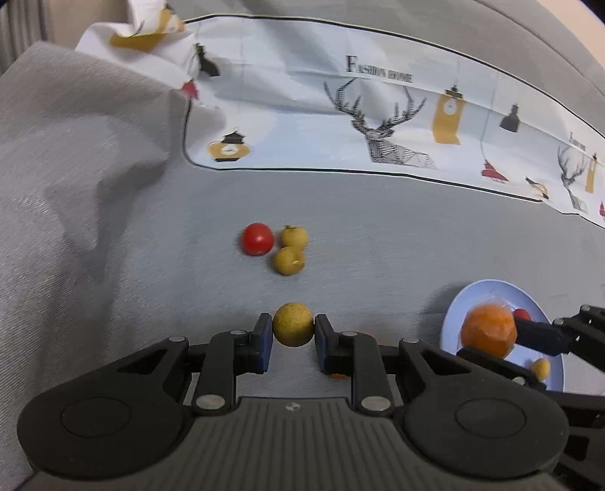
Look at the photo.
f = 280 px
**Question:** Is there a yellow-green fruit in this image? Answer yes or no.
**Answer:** yes

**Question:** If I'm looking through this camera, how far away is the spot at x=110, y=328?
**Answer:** about 19.4 cm

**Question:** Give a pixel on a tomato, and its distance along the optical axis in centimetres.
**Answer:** x=256, y=239, 26.3 cm

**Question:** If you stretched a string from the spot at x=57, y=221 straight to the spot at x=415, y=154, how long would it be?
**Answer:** about 48.3 cm

